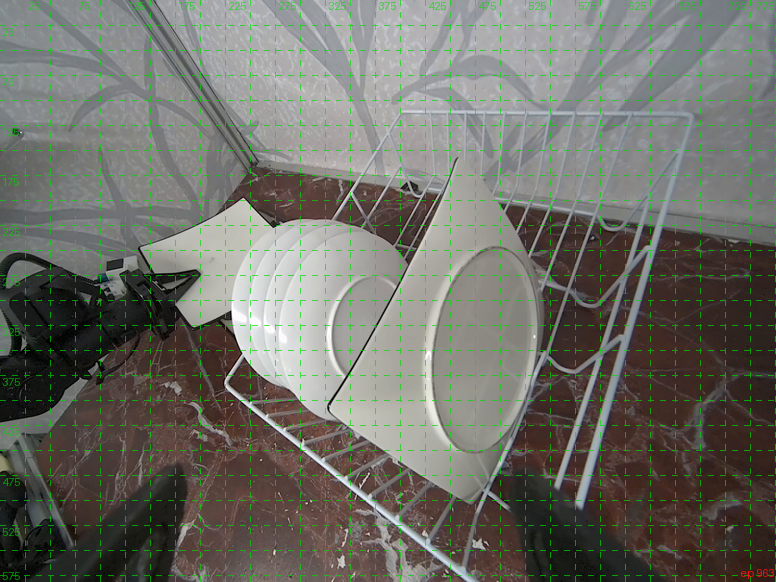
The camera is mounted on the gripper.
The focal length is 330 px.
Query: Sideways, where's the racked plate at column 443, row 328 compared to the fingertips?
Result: I'd say 7.4 cm to the right.
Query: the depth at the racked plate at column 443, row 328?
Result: That's 23.4 cm.
